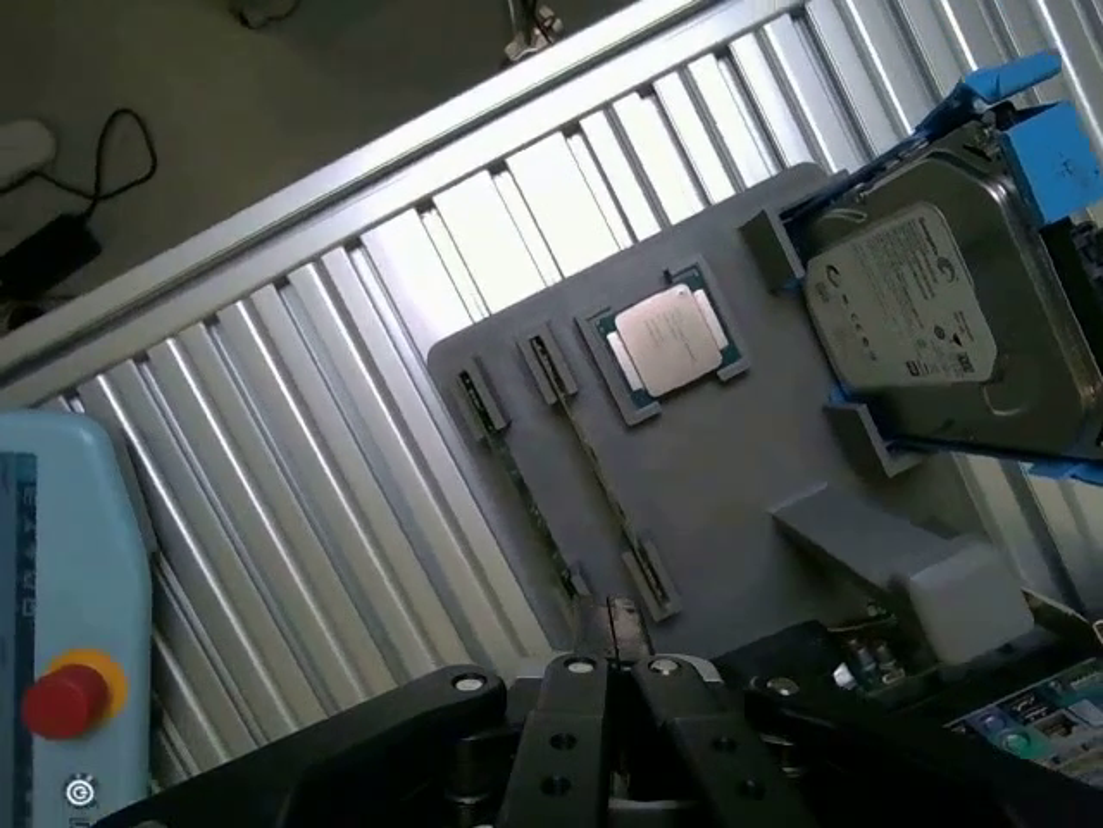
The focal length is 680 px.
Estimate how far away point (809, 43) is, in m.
0.33
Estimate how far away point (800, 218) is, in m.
0.28
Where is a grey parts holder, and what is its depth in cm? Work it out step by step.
Position in the image: (698, 466)
Endpoints: (501, 544), (833, 386)
Span in the image = √((833 − 501)² + (544 − 386)²) = 368 px
Physical span ≈ 17.8 cm
Depth = focal length × physical span ÷ span in the image = 680 × 17.8 ÷ 368 = 32.9 cm
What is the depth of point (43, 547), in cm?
30.5
